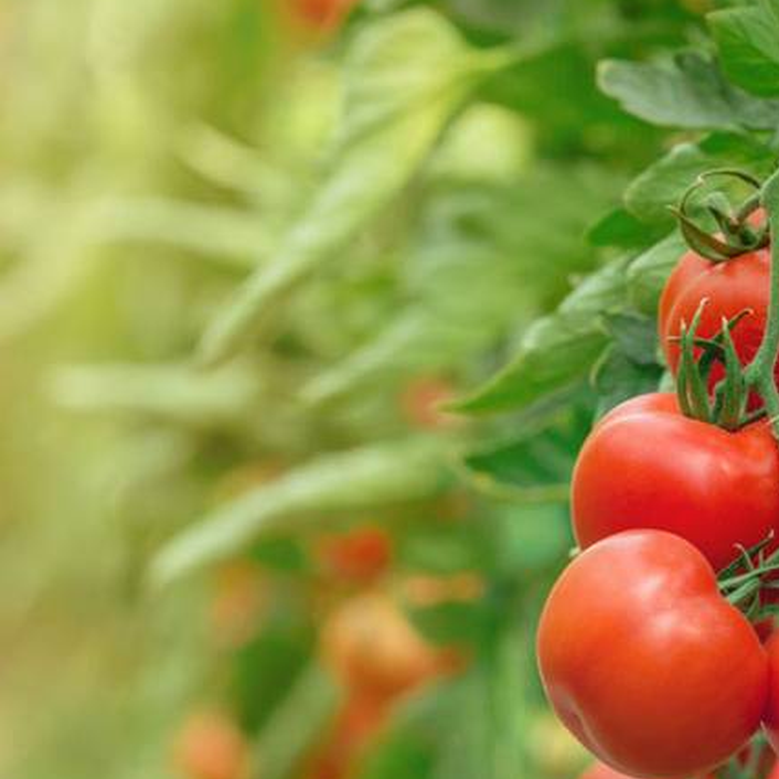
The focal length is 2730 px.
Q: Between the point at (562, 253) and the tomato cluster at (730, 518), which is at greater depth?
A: Looks like the point at (562, 253).
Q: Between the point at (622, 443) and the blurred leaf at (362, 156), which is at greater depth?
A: Looks like the blurred leaf at (362, 156).
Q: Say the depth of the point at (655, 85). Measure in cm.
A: Looks like 89.0 cm.
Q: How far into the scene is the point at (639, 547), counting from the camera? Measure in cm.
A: About 75.5 cm.
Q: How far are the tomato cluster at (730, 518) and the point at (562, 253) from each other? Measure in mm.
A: Just about 547 mm.
